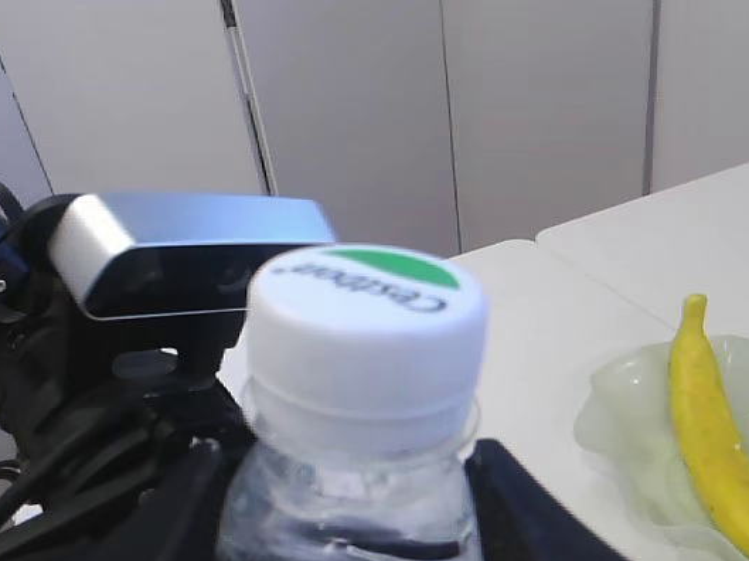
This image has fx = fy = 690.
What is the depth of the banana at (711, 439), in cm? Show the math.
Actual span ≈ 4.1 cm
Endpoints: (680, 450), (737, 430)
Apparent span = √((737 - 680)² + (450 - 430)²) = 60 px
Depth = focal length × actual span / apparent span = 690 × 4.1 / 60 = 47.1 cm
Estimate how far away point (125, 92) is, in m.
1.29
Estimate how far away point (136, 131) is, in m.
1.33
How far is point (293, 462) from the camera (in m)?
0.09
